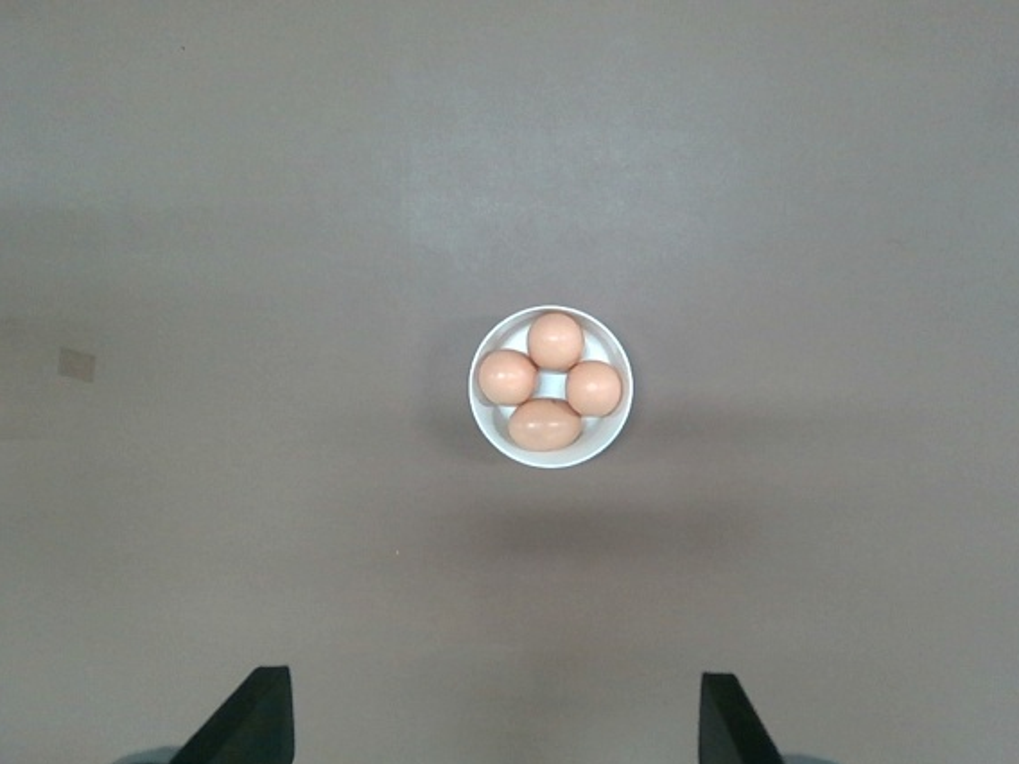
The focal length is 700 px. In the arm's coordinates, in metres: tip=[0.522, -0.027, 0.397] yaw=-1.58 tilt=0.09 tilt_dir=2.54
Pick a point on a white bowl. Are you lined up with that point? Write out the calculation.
White bowl: at (510, 336)
Where the gripper would land: (551, 423)
Gap right in the image ≈ -0.031 m
Gap up in the image ≈ 0.064 m
Image right, in the arm's axes = (cos(yaw), sin(yaw)) = (cos(-1.58), sin(-1.58)) = (-0.009, -1.000)
Image up, in the arm's axes = (-sin(yaw), cos(yaw)) = (1.000, -0.009)
Move = gap right × image right + gap up × image up = -0.031 × (-0.009, -1.000) + 0.064 × (1.000, -0.009) = (0.064, 0.030) m
Goal = tip + move = (0.522, -0.027) + (0.064, 0.030) = (0.586, 0.003) m
Length of the move = √(0.064² + 0.030²) = 0.071 m
Lined up (within 0.02 m)? 0.071 ≥ 0.02, so no
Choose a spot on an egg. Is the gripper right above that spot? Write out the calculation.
Egg: at (540, 425)
Where the gripper would land: (551, 423)
Gap right in the image ≈ -0.008 m
Gap up in the image ≈ -0.002 m
Image right, in the arm's axes = (cos(yaw), sin(yaw)) = (cos(-1.58), sin(-1.58)) = (-0.009, -1.000)
Image up, in the arm's axes = (-sin(yaw), cos(yaw)) = (1.000, -0.009)
Move = gap right × image right + gap up × image up = -0.008 × (-0.009, -1.000) + (-0.002) × (1.000, -0.009) = (-0.002, 0.008) m
Goal = tip + move = (0.522, -0.027) + (-0.002, 0.008) = (0.520, -0.019) m
Length of the move = √((-0.002)² + 0.008²) = 0.008 m
Lined up (within 0.02 m)? 0.008 < 0.02, so yes
